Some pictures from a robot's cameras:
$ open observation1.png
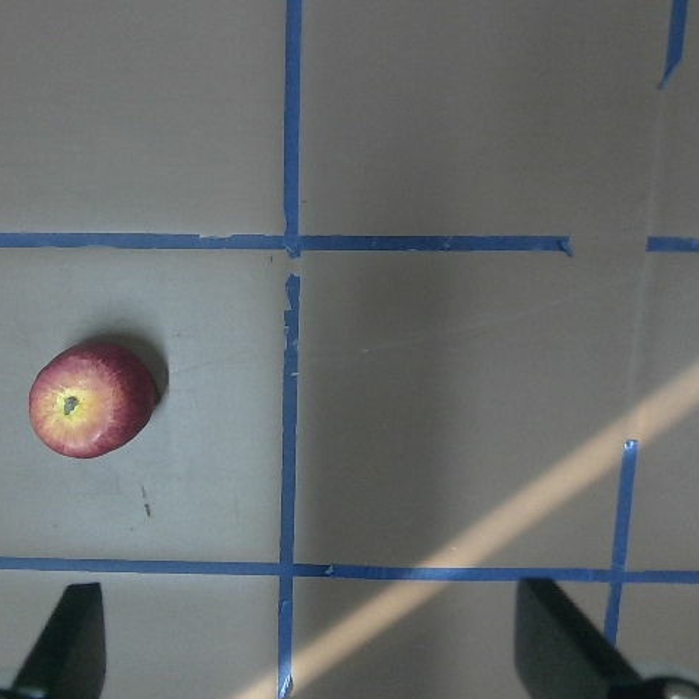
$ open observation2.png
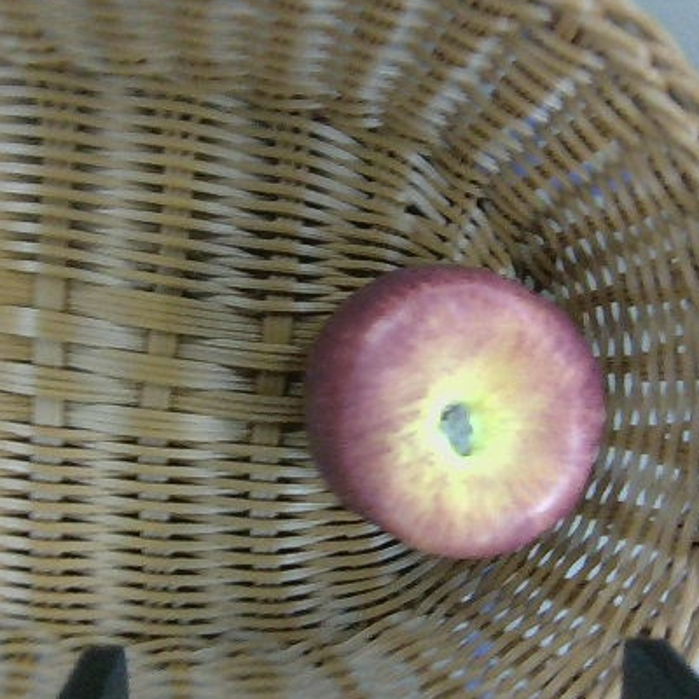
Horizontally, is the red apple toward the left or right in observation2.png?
Right

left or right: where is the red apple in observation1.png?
Left

